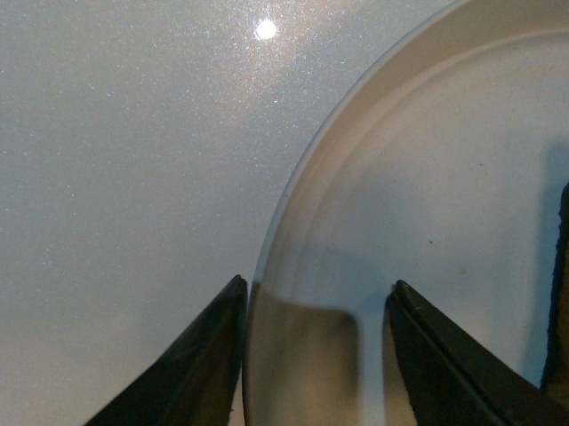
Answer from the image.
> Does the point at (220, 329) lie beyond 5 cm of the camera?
yes
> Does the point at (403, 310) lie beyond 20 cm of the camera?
no
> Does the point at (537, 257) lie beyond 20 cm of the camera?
no
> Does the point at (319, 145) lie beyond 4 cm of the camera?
yes
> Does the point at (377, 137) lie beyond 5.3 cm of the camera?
yes
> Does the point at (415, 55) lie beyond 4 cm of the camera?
yes
